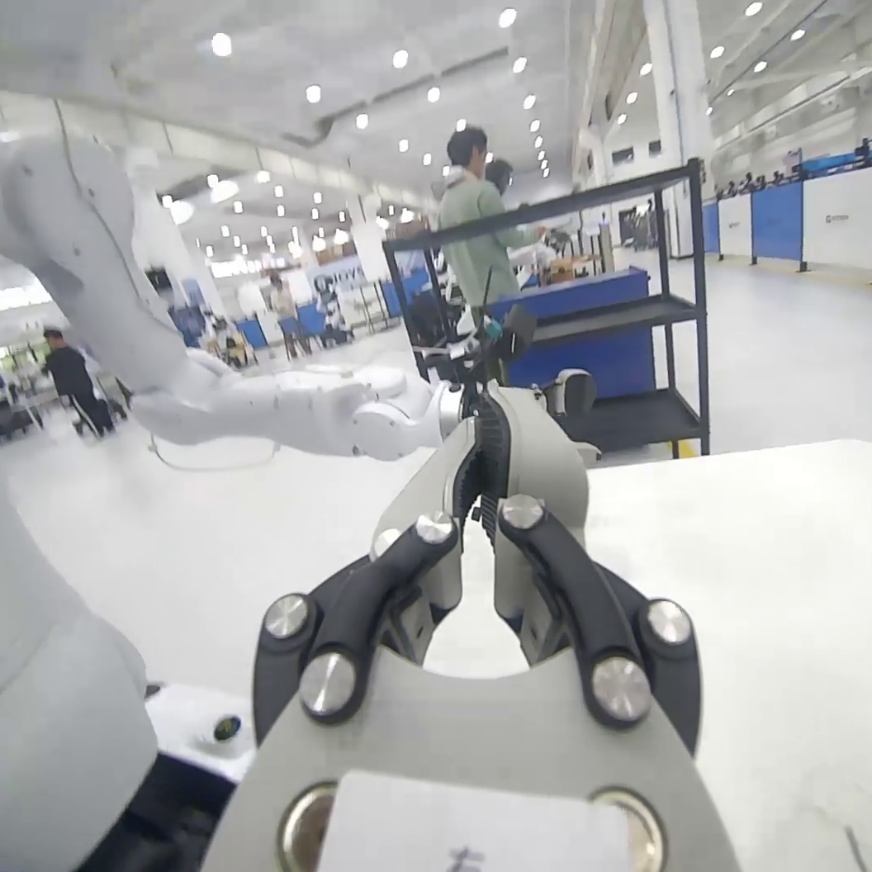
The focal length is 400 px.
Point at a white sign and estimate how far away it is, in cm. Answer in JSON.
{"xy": [844, 204], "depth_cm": 354.8}
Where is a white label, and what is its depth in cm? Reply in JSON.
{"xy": [396, 825], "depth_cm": 4.3}
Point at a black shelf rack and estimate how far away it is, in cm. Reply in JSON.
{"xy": [657, 416], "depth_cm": 129.8}
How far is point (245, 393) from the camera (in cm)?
47.1
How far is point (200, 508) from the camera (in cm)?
232.4
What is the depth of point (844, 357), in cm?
237.9
